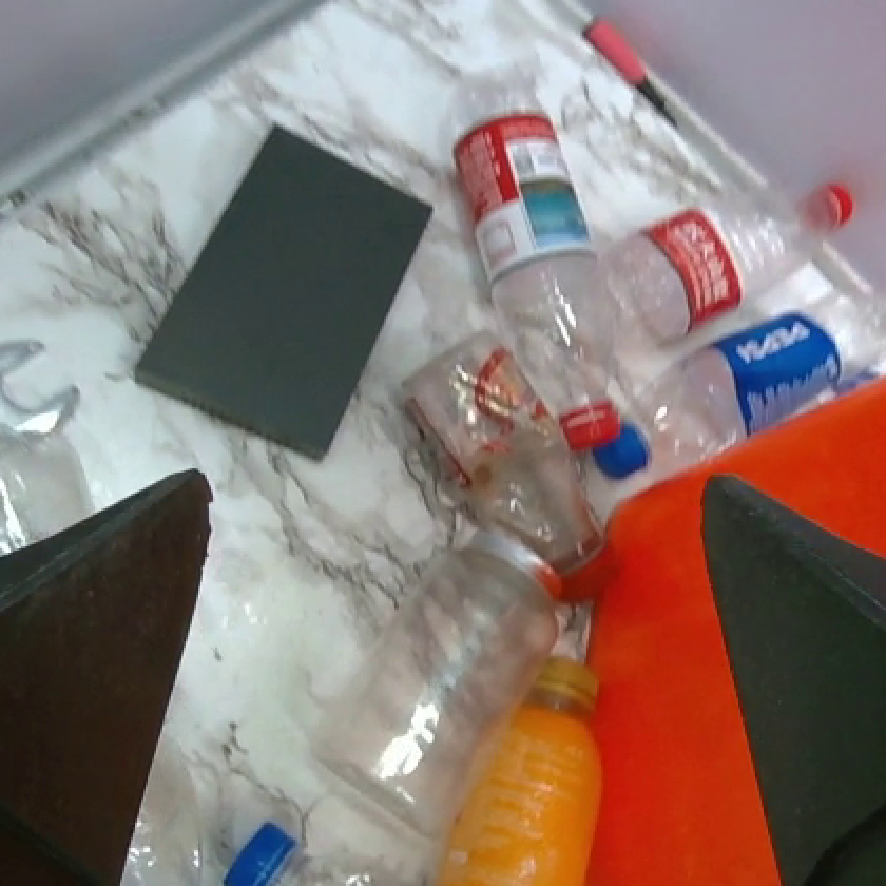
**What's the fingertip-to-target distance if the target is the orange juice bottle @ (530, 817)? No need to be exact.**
11 inches.

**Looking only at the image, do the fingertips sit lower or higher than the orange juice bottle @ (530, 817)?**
Higher.

